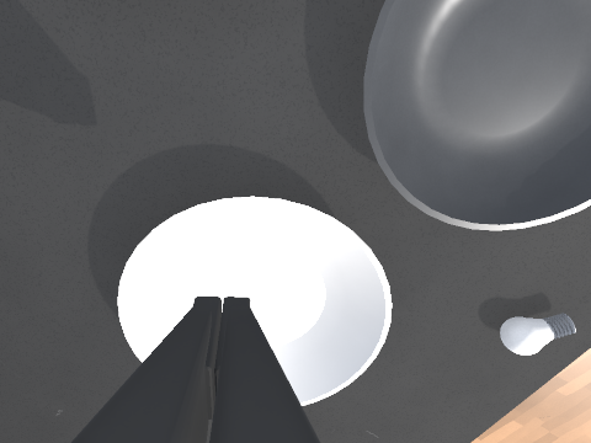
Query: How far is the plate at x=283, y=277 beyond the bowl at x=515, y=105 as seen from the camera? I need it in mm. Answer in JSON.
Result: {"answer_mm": 35}
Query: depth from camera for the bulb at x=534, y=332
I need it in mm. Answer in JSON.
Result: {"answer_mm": 213}
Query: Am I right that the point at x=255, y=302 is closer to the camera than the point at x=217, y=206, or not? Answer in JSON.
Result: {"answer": false}
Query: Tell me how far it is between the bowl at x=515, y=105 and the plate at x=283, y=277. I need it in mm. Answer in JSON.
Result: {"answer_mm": 135}
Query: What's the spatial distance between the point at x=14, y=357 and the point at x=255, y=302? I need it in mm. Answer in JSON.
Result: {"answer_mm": 164}
